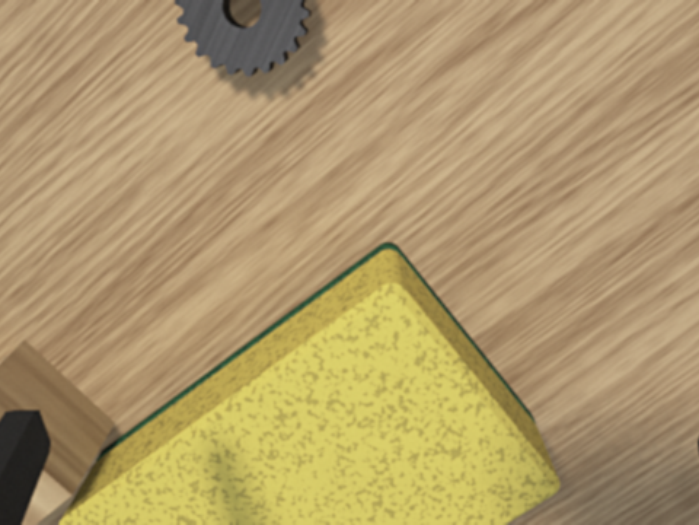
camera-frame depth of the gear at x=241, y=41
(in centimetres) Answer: ~18.5 centimetres
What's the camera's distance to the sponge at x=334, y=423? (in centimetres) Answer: ~19.0 centimetres
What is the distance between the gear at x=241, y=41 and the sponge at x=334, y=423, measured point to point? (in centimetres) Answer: ~9.6 centimetres
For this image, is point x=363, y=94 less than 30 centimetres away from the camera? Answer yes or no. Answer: Yes
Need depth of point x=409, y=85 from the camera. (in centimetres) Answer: ~19.9 centimetres
